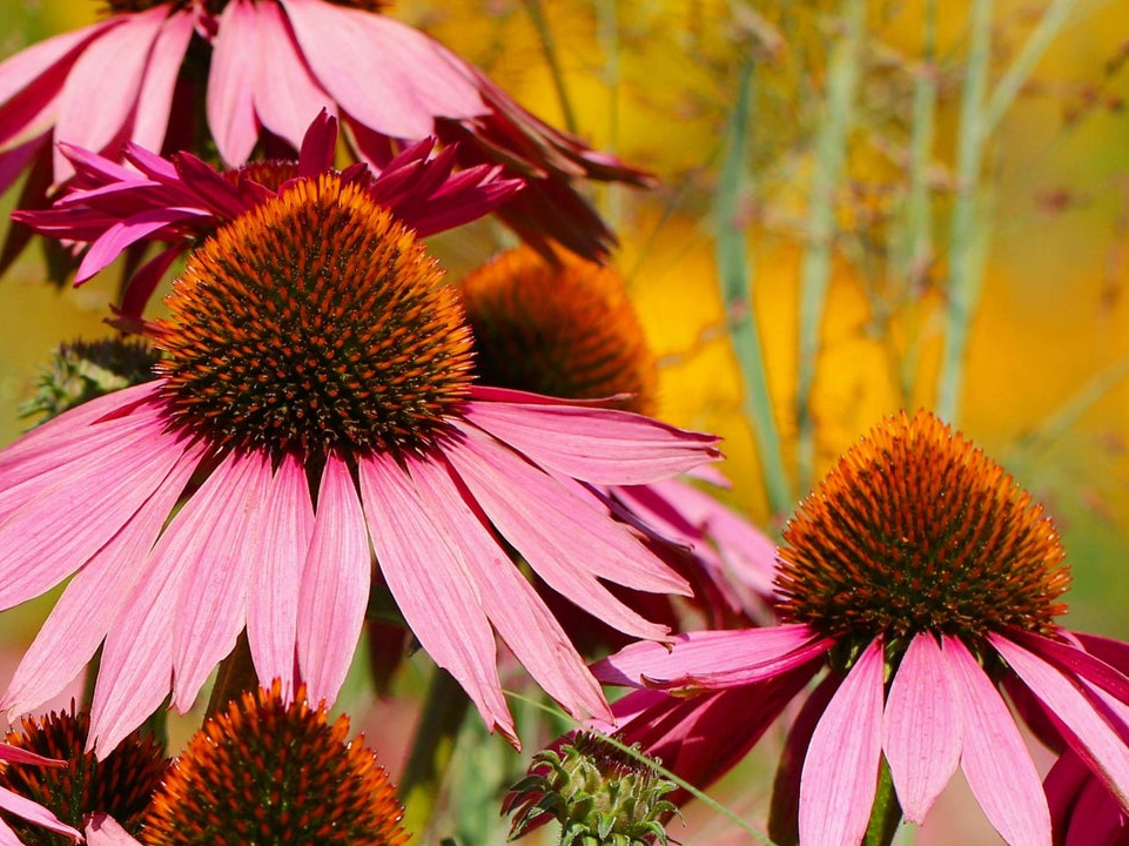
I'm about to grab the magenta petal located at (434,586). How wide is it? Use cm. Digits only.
0.8
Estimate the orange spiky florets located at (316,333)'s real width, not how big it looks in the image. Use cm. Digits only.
3.6
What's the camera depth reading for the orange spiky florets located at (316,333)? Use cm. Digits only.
36.9
